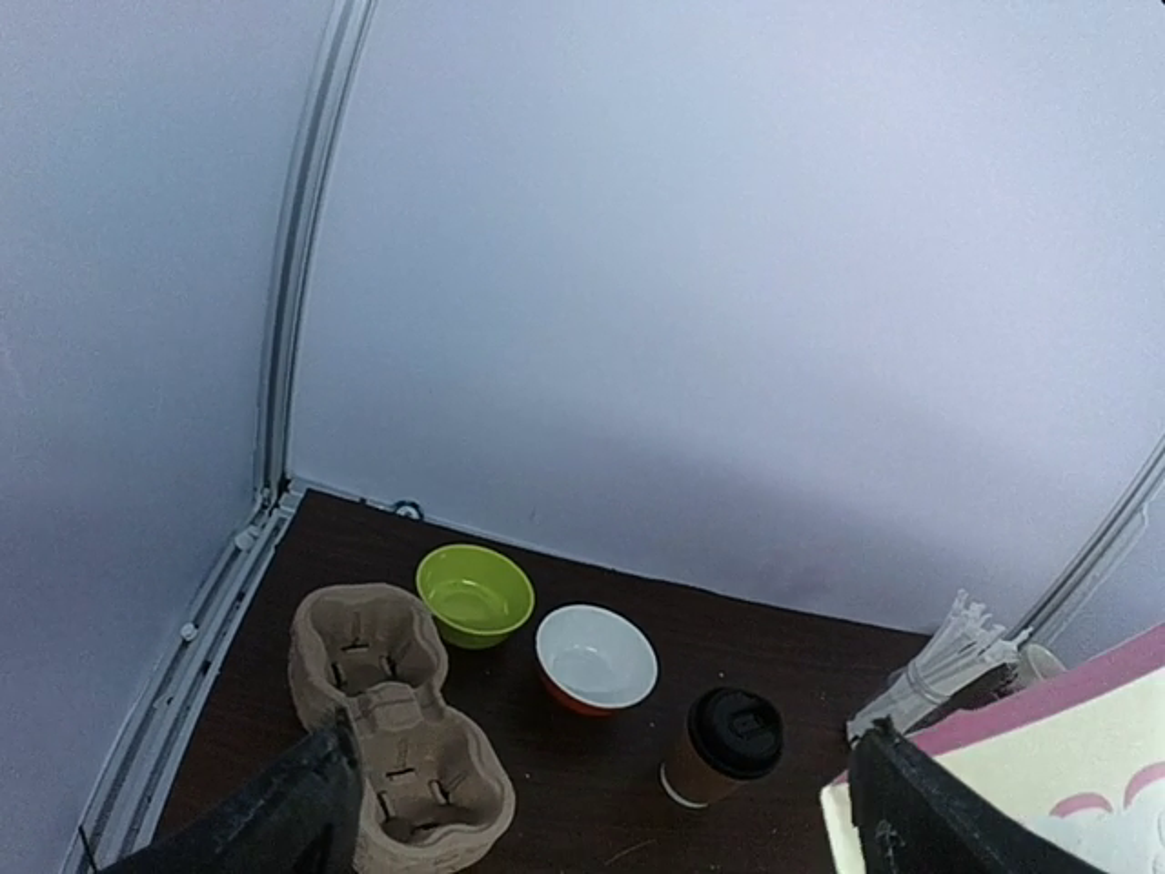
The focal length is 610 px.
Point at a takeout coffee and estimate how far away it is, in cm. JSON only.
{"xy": [729, 743], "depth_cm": 43.8}
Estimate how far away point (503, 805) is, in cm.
33.5
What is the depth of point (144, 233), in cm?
28.1
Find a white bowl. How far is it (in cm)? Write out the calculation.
Location: (596, 658)
Opposite edges: (537, 659), (656, 659)
Span in pixels = 656 − 537 = 119 px
Real span ≈ 11.2 cm
Depth = focal length × real span ÷ span in pixels = 610 × 11.2 ÷ 119 = 57.4 cm
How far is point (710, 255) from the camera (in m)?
0.56
